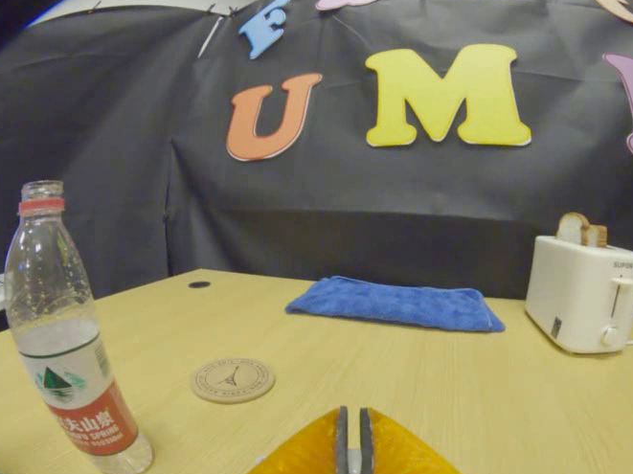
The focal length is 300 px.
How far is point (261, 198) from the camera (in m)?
0.743
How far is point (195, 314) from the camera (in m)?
0.486
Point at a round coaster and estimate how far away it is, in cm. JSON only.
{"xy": [234, 380], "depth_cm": 29.1}
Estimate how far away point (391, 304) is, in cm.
51.7
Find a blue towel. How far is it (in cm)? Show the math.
Pixel: (442, 308)
Endpoints: (302, 295), (493, 312)
Size in the image = √((493 − 302)² + (312 − 295)²) = 192 px
Physical size ≈ 35.5 cm
Distance from the camera = focal length × physical size ÷ size in the image = 300 × 35.5 ÷ 192 = 55.5 cm
